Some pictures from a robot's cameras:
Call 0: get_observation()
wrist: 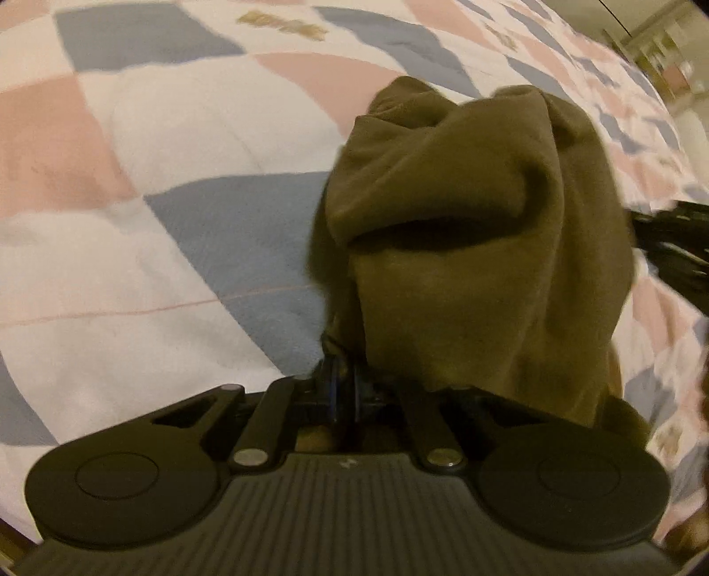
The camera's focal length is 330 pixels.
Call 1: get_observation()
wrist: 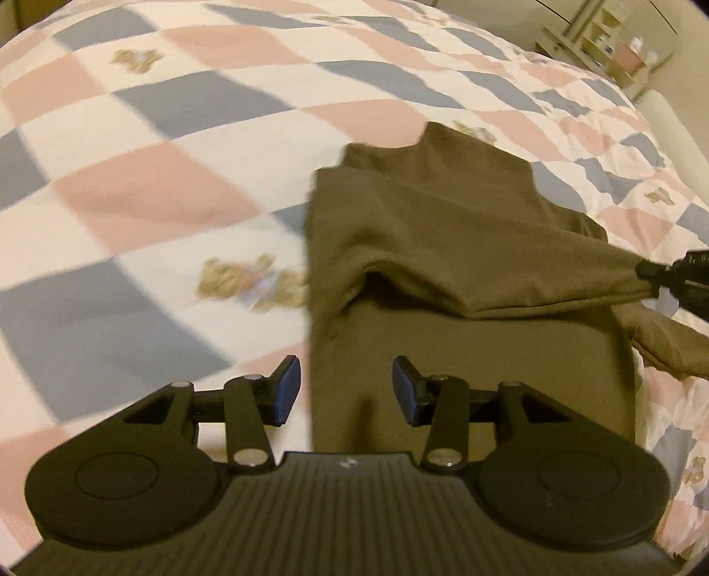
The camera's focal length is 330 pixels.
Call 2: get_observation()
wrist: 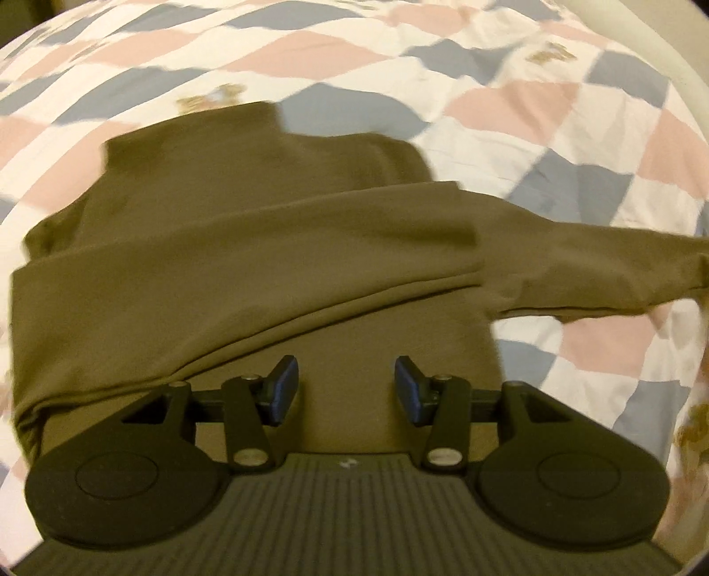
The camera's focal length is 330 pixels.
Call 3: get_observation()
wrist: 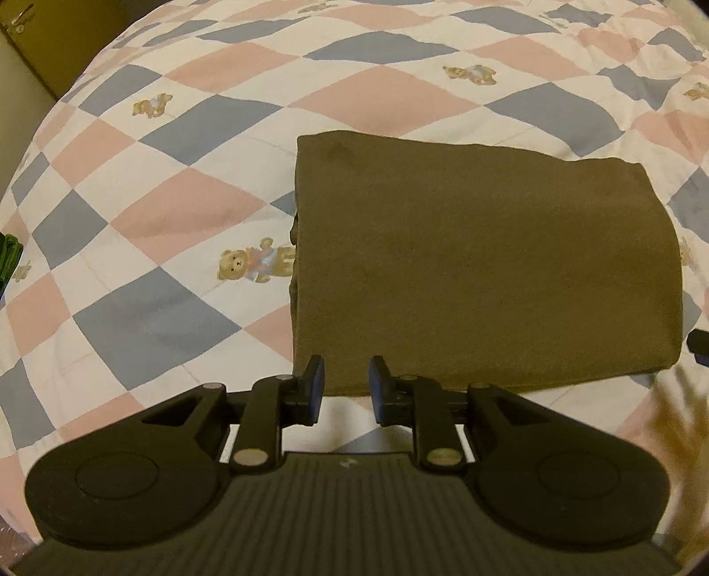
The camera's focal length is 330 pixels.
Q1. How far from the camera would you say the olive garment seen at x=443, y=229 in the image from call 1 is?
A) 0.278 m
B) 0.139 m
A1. A) 0.278 m

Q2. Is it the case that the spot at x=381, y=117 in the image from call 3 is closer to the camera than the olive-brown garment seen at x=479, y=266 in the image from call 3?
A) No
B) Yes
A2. A) No

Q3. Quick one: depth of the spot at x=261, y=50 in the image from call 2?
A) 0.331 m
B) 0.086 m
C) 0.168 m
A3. A) 0.331 m

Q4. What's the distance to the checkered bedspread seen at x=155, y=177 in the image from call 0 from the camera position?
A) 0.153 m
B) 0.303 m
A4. A) 0.153 m

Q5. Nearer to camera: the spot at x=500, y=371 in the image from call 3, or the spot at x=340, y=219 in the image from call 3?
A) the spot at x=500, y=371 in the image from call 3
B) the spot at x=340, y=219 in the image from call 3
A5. A) the spot at x=500, y=371 in the image from call 3

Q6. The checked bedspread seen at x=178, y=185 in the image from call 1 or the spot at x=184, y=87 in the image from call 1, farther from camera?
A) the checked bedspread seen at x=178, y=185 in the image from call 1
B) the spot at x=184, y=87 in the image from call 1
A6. B) the spot at x=184, y=87 in the image from call 1

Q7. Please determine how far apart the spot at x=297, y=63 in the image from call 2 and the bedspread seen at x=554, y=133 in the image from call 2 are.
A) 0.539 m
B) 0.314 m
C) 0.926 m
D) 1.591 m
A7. B) 0.314 m

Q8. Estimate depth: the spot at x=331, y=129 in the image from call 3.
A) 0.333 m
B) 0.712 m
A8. A) 0.333 m

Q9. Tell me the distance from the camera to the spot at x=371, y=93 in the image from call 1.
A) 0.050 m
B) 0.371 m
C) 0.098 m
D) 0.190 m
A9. B) 0.371 m

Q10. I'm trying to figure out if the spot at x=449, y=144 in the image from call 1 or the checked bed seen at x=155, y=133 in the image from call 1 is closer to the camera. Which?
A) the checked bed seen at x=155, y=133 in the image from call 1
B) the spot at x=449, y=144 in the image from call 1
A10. A) the checked bed seen at x=155, y=133 in the image from call 1

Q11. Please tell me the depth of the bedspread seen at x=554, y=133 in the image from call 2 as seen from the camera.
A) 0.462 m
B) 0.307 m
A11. B) 0.307 m

